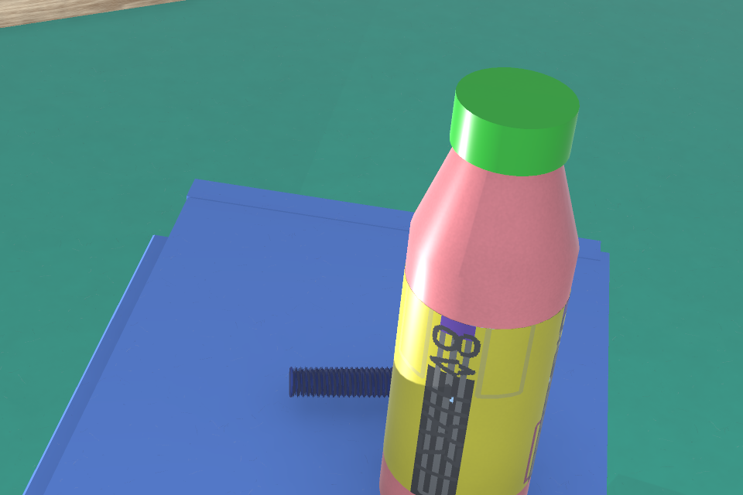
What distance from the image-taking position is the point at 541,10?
146.02 inches

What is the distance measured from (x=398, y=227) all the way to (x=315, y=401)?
10.4 cm

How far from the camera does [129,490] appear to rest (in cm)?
39.2

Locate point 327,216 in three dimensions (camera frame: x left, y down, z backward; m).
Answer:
(0.017, -0.012, -0.513)

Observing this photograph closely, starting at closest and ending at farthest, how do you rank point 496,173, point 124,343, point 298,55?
point 496,173 < point 124,343 < point 298,55

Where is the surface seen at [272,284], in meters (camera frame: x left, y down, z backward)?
(0.035, 0.013, -0.477)

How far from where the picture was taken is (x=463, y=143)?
32.3cm

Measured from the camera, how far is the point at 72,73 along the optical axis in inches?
126.48

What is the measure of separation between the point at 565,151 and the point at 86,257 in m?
2.382

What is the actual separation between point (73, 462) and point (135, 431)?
2.2 cm

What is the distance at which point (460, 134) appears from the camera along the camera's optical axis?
1.061ft

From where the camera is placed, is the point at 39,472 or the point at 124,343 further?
the point at 124,343

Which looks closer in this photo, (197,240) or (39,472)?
(39,472)

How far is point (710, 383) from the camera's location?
2.476 metres

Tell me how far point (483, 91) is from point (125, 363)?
0.171 metres

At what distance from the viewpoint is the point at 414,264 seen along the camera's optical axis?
34.4 centimetres

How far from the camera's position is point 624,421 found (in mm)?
2372

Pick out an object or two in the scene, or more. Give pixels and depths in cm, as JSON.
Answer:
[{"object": "bottle", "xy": [484, 292], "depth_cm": 33.2}]
